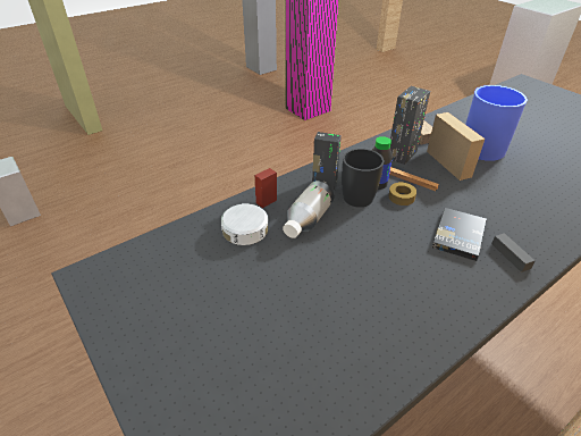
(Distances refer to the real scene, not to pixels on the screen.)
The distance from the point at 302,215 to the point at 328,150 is 15.8 centimetres.
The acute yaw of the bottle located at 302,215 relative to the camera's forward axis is 28 deg.
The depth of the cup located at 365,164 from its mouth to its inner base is 9.0 centimetres.
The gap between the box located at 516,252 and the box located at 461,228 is 1.8 centimetres.
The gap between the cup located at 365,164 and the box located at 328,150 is 1.4 centimetres.
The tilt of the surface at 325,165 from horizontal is 90 deg.
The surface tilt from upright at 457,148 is 0 deg.
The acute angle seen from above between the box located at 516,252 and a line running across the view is 69 deg.
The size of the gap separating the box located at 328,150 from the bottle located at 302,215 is 4.6 centimetres.
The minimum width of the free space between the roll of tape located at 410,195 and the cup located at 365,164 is 2.8 centimetres.
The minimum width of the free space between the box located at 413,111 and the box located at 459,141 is 2.4 centimetres.
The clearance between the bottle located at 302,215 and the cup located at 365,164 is 2.9 centimetres.
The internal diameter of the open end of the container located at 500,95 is 10.1 centimetres.
